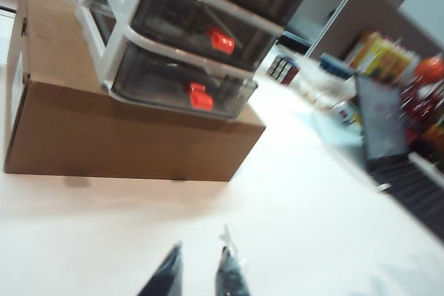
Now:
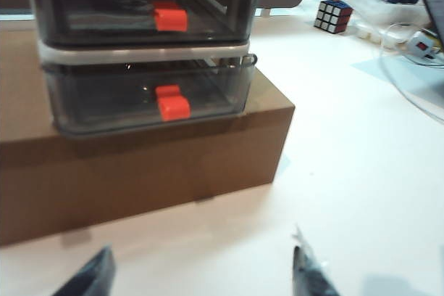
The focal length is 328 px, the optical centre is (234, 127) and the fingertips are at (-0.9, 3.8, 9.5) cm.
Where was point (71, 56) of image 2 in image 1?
[149, 43]
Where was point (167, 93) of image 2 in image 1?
[197, 89]
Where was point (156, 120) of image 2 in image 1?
[180, 106]
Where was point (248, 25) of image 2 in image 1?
[257, 61]
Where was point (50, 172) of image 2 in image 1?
[87, 121]
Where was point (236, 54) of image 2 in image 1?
[243, 77]
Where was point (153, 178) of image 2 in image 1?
[152, 150]
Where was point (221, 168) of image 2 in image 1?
[200, 158]
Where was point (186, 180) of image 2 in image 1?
[173, 160]
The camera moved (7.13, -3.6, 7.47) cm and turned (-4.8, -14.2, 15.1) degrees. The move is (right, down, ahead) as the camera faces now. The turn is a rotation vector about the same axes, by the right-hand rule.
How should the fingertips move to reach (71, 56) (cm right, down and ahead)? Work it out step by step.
In image 1: (149, 43)
Lens distortion: small
With the camera's turn undone = (149, 43) rotated by (4.8, 14.2, -15.1) degrees = (208, 32)
Disparity in x = 208 - 71 = 137 px
Pixels from centre = 208 - 234 = -26 px
Depth = (focal length × move right - pixels from centre × move ahead) / disparity = (328 × 7.13 - (-26) × 7.47) / 137 = (2338.64 - (-194.22)) / 137 = 2532.86 / 137 = 18.5 cm
Right of the camera = (x - centre x) × depth / focal length = (71 - 234) × 18.5 / 328 = -9.2 cm
Down from the camera = (y - centre y) × depth / focal length = (56 - 127) × 18.5 / 328 = -4.0 cm
Offset = (right, down, depth) - fingertips = (-9.2, -4.0, 18.5) - (-0.9, 3.8, 9.5) = (-8.3, -7.8, 9.0) cm
If I closed now, would that point be between the fingertips? no
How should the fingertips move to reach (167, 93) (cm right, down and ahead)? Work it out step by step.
In image 1: (197, 89)
Lens distortion: small
With the camera's turn undone = (197, 89) rotated by (4.8, 14.2, -15.1) degrees = (265, 61)
Disparity in x = 265 - 167 = 98 px
Pixels from centre = 265 - 234 = 31 px
Depth = (focal length × move right - pixels from centre × move ahead) / disparity = (328 × 7.13 - 31 × 7.47) / 98 = (2338.64 - 231.57) / 98 = 2107.07 / 98 = 21.5 cm
Right of the camera = (x - centre x) × depth / focal length = (167 - 234) × 21.5 / 328 = -4.4 cm
Down from the camera = (y - centre y) × depth / focal length = (93 - 127) × 21.5 / 328 = -2.2 cm
Offset = (right, down, depth) - fingertips = (-4.4, -2.2, 21.5) - (-0.9, 3.8, 9.5) = (-3.5, -6.0, 12.0) cm
If I closed now, would that point be between the fingertips? no
